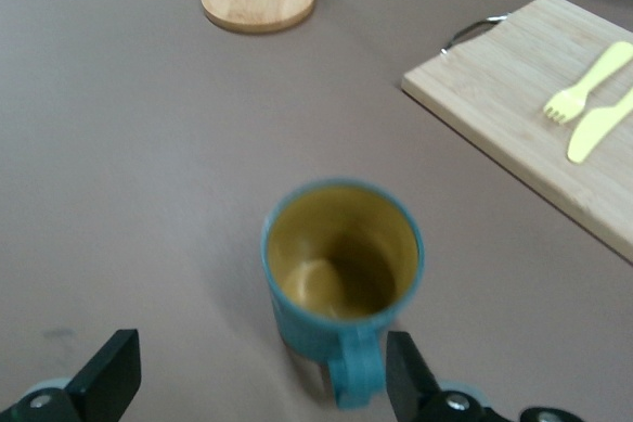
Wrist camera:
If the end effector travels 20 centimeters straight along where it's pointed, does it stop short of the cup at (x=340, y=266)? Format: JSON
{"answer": false}
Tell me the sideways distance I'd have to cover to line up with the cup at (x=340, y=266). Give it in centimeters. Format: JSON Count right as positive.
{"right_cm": 4.8}
